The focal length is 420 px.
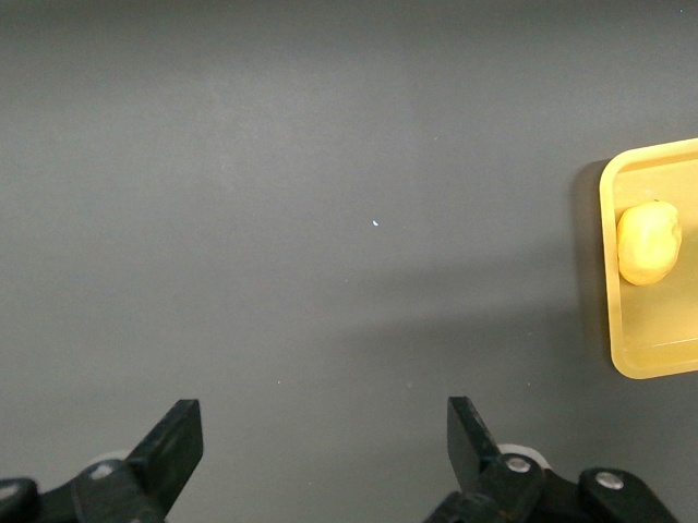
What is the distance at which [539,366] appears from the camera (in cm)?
51.1

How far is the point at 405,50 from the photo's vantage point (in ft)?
1.474

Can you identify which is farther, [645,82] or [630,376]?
[630,376]

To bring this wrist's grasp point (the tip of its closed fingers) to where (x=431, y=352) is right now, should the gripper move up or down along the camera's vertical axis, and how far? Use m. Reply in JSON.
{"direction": "down", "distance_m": 0.041}

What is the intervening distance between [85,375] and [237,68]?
40.5cm

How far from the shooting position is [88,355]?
19.95 inches

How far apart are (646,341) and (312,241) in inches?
16.34

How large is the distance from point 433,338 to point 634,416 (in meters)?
0.276

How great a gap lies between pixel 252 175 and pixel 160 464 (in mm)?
389

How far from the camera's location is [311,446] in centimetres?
52.8

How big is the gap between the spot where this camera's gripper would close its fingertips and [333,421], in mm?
381

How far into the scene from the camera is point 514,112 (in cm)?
46.0

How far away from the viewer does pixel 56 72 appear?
45.1 cm

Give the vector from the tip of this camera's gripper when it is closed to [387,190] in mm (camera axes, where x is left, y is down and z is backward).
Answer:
(-50, -148, -310)

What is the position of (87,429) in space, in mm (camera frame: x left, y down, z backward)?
(331, 205, -523)

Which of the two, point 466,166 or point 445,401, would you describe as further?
point 445,401

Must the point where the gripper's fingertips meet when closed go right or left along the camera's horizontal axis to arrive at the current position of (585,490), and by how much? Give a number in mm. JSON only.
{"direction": "right", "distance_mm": 64}

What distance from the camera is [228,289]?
49.3 cm

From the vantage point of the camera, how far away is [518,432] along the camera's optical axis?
1.725 feet

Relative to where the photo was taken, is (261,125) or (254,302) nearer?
(261,125)

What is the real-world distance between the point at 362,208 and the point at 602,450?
1.412ft

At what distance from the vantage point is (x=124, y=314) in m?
0.498

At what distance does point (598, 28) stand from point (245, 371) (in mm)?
549

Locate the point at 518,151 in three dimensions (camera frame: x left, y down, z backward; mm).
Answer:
(-185, -127, -468)

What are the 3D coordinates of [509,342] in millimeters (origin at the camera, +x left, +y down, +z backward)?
(-189, 92, -505)
